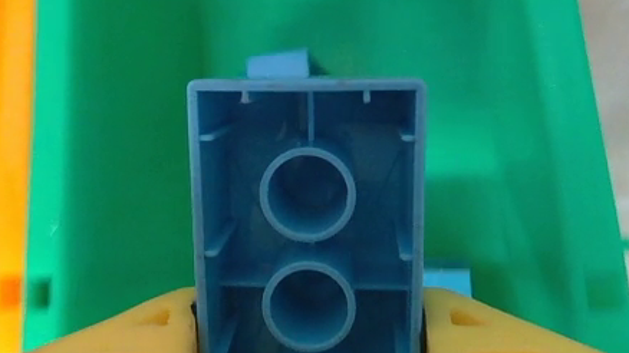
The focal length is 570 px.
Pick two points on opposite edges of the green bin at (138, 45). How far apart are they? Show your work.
Physical size ≈ 12.1 cm
Opposite edges: (36, 47), (587, 59)
Size in pixels = sqrt((587 - 36)^2 + (59 - 47)^2) = 551 px
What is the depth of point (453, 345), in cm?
7.1
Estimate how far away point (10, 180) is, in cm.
13.2
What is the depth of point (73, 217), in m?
0.128
